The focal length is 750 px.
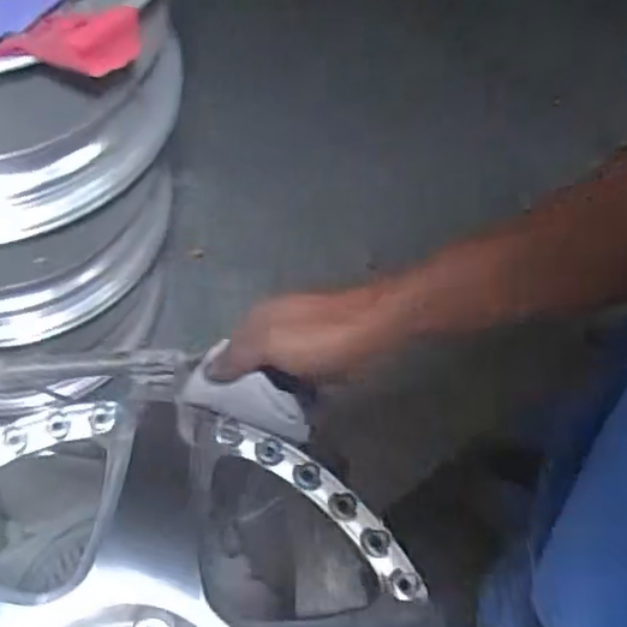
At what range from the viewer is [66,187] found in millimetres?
721

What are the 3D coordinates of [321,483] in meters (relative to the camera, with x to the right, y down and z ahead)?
(0.003, 0.119, 0.545)

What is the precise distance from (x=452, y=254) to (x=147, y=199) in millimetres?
587

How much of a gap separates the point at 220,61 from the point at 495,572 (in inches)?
45.39

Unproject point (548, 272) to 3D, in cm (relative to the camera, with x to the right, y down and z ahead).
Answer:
(11.8, -2.2, 41.6)

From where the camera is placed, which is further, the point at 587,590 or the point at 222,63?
the point at 222,63

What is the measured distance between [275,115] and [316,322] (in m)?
1.20

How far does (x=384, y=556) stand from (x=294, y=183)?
1.25m

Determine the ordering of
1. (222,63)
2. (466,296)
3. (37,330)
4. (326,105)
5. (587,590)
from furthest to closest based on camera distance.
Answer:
(326,105) → (222,63) → (37,330) → (466,296) → (587,590)

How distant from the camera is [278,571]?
1.805ft

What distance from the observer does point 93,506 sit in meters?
0.52

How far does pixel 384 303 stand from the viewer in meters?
0.45

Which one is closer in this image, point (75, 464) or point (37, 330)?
point (75, 464)

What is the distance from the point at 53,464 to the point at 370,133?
1258mm

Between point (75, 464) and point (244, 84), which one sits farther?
point (244, 84)

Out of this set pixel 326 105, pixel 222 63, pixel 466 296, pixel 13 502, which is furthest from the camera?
pixel 326 105

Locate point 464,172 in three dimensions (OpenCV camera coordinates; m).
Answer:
(0.325, -0.317, 1.762)

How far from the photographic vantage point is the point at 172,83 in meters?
0.80

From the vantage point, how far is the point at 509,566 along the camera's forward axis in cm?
47.5

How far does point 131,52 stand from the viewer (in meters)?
0.60

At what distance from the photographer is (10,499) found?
0.50 m

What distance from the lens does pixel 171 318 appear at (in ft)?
4.22

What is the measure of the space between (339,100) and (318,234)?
0.36 m
